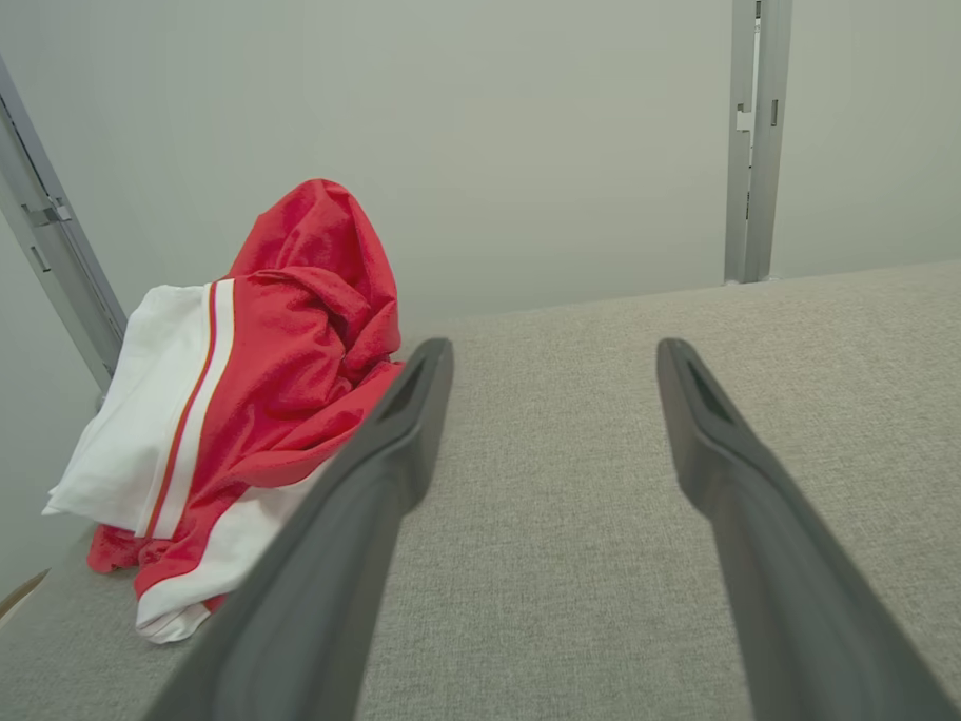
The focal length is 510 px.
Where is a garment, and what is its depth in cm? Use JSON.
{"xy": [247, 384], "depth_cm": 27.2}
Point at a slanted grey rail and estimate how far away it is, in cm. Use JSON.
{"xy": [15, 174], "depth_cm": 61.2}
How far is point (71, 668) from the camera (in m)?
0.233
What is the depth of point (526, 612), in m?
0.226
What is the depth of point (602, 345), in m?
0.414
